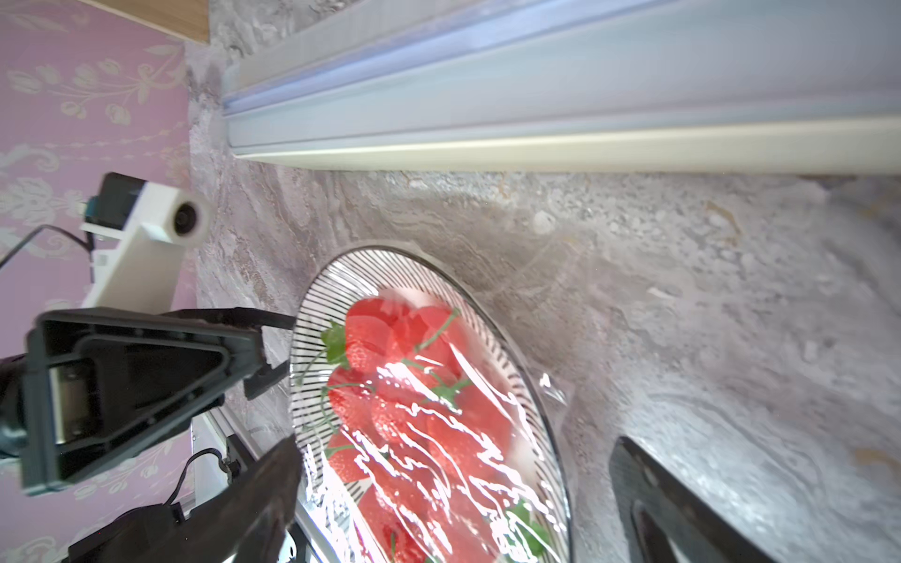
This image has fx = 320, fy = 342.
> What is the lateral distance, with direction, from the gripper tips to the long cream wrap box at (537, 97), in centimeters?
Right 2.1 cm.
